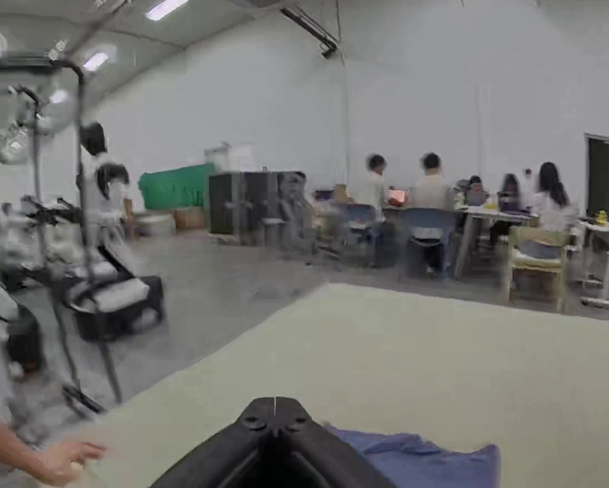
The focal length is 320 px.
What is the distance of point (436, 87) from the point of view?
5.18m

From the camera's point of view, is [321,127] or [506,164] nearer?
[506,164]

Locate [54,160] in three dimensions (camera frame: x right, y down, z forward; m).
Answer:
(-6.605, -2.378, 6.548)

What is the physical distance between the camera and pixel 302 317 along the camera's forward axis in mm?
1200

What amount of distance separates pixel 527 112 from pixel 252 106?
588.1cm

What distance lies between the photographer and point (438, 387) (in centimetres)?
72.2

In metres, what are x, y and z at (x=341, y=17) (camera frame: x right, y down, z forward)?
(0.876, -4.849, 5.711)

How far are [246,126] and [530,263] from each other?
6.70 meters

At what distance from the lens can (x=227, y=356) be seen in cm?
90.9

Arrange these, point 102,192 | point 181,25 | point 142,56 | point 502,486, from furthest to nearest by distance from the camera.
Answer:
point 142,56
point 181,25
point 102,192
point 502,486

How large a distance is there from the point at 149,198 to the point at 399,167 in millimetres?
6936

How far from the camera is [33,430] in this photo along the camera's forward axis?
95.7 centimetres

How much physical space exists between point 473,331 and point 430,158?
95.93 inches

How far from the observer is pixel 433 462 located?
0.48 metres

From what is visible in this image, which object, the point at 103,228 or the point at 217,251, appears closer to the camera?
the point at 103,228

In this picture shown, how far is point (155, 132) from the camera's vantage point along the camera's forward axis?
8825 millimetres

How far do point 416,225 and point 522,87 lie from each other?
4.11m

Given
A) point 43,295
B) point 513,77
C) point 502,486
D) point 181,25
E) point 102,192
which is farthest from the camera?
point 181,25

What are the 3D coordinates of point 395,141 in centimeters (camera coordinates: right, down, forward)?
(175.3, -196.7, 578.0)

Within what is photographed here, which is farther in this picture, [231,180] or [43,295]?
[231,180]

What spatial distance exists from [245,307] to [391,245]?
1925 mm

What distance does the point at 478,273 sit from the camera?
137.54 inches

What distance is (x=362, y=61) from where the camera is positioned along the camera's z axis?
573.3cm
